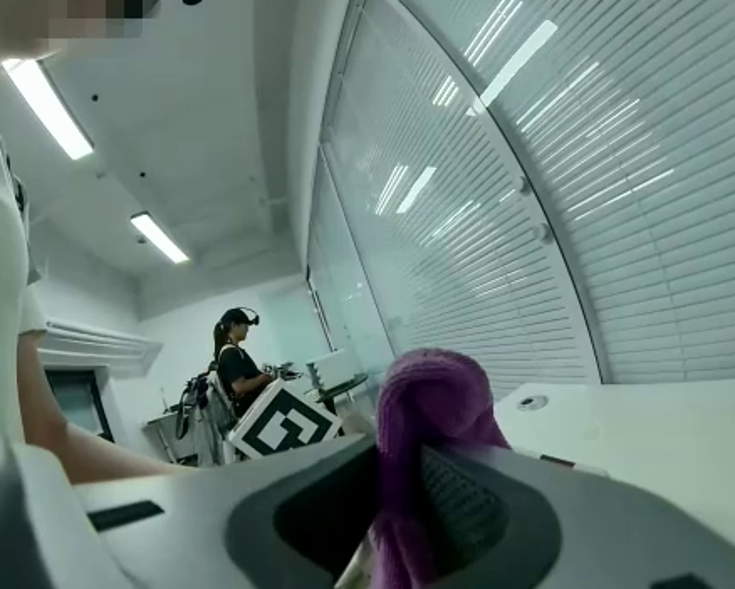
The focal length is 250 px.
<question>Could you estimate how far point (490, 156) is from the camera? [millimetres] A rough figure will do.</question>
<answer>506</answer>
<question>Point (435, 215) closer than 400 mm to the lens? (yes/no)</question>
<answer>No.</answer>
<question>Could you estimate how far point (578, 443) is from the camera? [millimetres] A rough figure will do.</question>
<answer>252</answer>
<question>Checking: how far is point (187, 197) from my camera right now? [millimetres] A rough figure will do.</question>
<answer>2914</answer>
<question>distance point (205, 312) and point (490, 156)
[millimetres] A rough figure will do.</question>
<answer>4600</answer>
